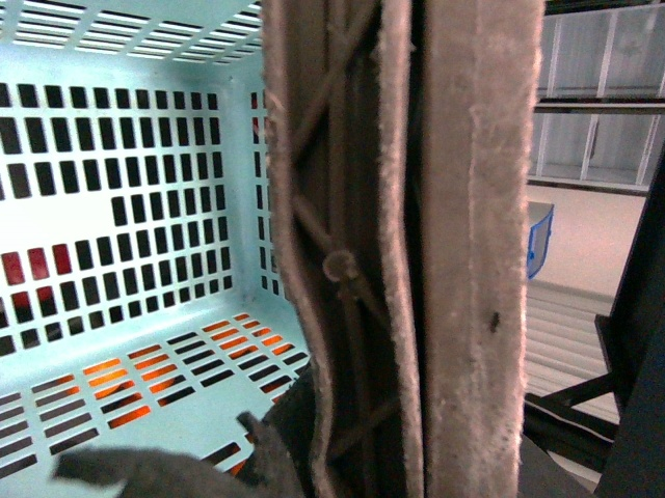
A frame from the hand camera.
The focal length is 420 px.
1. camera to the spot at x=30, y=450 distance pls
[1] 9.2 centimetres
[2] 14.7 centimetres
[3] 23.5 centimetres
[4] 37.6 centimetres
[3]
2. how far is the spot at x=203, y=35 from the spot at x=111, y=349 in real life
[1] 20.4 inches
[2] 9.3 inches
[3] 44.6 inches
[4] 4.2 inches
[2]
